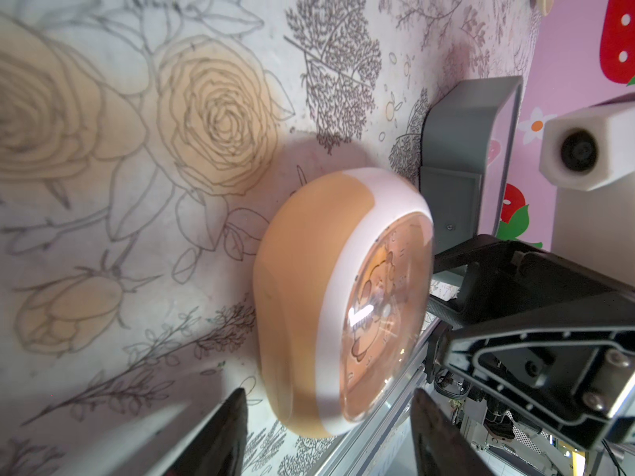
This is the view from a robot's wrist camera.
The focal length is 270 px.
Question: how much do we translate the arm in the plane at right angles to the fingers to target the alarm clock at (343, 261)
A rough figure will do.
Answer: 0 centimeters right, 5 centimeters up

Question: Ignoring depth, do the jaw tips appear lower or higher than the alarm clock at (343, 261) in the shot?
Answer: lower

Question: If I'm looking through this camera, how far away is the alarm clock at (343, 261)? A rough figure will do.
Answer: 8 centimeters

